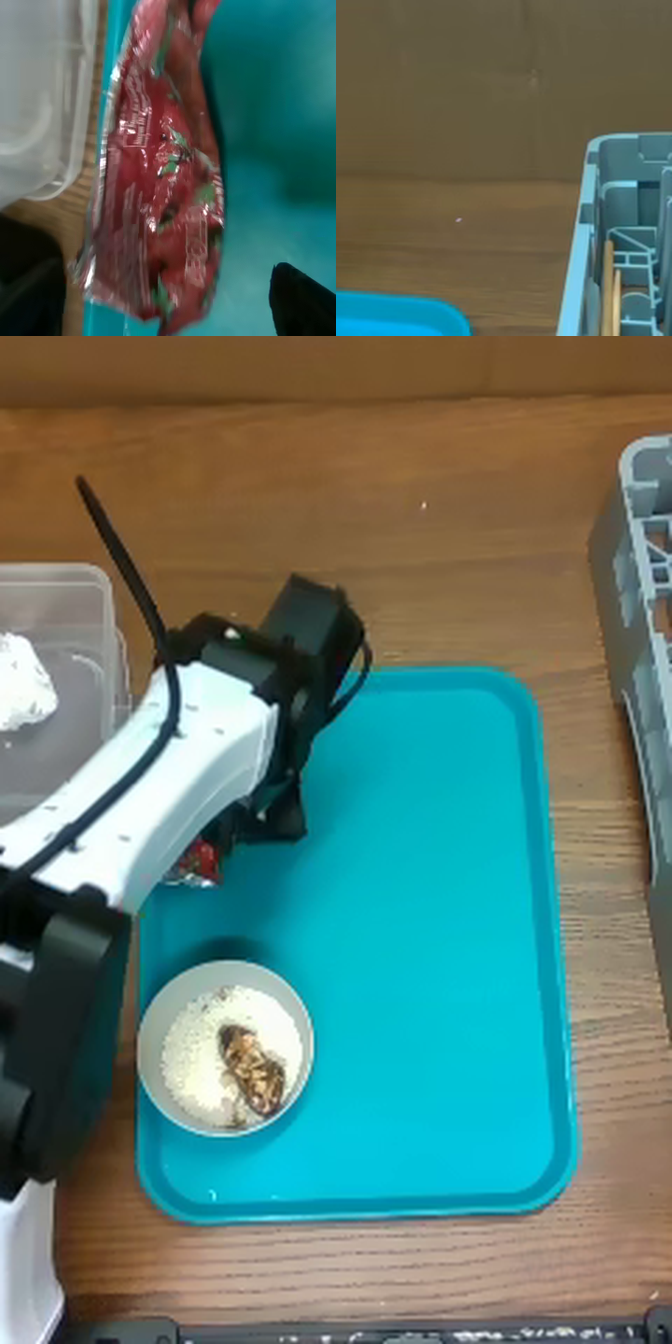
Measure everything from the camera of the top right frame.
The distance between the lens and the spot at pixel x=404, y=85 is 0.643 m.
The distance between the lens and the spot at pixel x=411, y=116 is 0.656 m.
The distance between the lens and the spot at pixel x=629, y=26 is 0.556 m.
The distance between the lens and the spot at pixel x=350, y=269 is 0.495 m.
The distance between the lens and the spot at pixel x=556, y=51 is 0.584 m.
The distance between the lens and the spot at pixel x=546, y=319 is 0.408 m.
